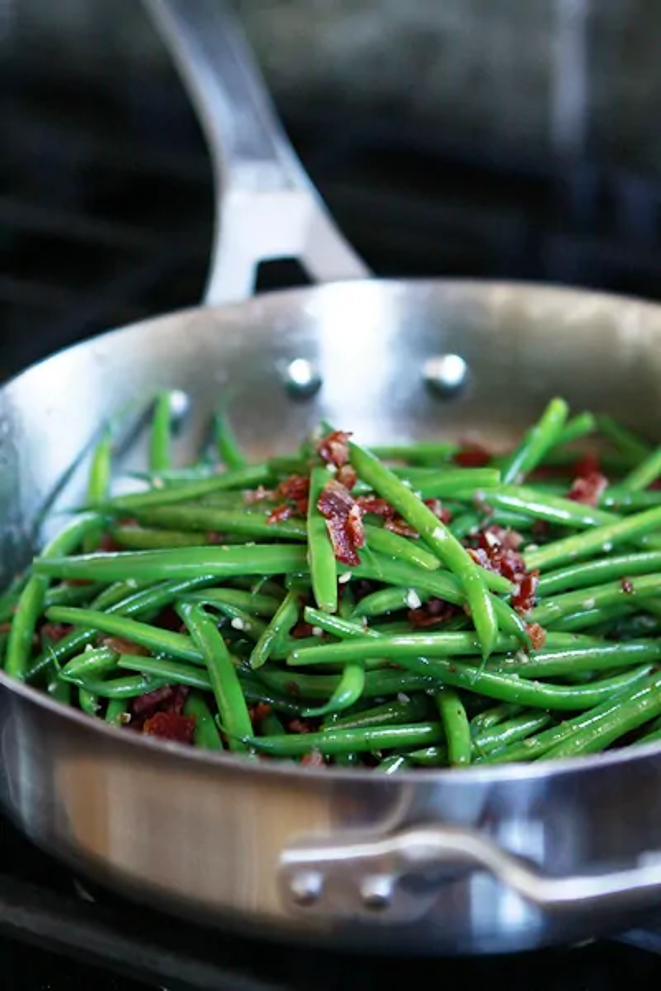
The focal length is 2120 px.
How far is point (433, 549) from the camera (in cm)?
69.3
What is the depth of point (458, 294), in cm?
88.4
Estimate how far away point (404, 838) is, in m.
0.576
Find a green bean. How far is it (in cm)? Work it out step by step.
Pixel: (468, 674)
Opposite edges: (296, 651), (633, 681)
Size in pixels = √((633 - 296)² + (681 - 651)²) = 338 px
Physical size ≈ 10.7 cm
Distance from the camera = focal length × physical size / size in pixels = 2120 × 10.7 / 338 = 67.1 cm
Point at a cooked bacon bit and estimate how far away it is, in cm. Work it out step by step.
Pixel: (342, 521)
Opposite edges: (331, 479), (354, 564)
Size in pixels = √((354 - 331)² + (564 - 479)²) = 88 px
Physical size ≈ 2.9 cm
Distance from the camera = focal length × physical size / size in pixels = 2120 × 2.9 / 88 = 69.9 cm
